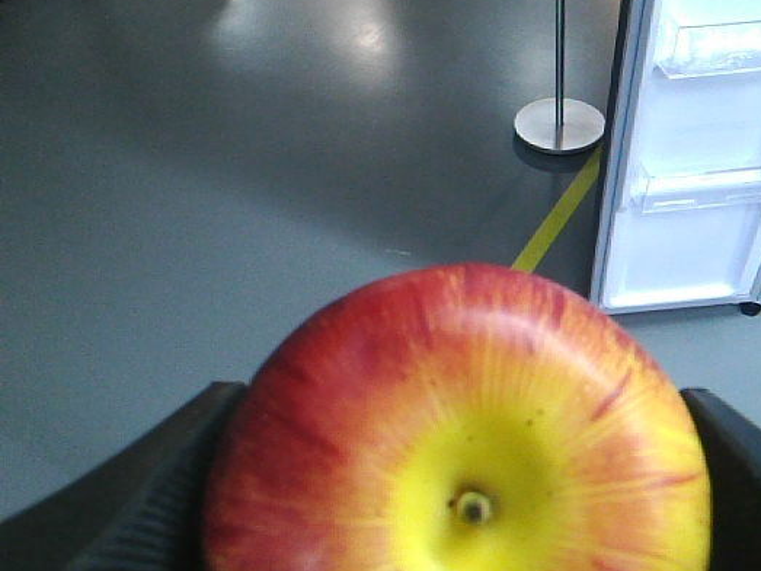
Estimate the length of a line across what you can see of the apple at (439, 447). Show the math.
Actual size ≈ 6.4 cm
Opposite edges: (221, 447), (700, 447)
Apparent size = 700 − 221 = 479 px
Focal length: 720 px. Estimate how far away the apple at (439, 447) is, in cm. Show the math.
Depth = focal length × actual size / apparent size = 720 × 6.4 / 479 = 9.6 cm
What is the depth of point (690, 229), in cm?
140.2
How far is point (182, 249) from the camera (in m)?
1.851
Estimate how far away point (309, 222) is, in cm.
190.7
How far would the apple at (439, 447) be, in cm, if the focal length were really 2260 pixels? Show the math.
Depth = focal length × actual size / apparent size = 2260 × 6.4 / 479 = 30.2 cm
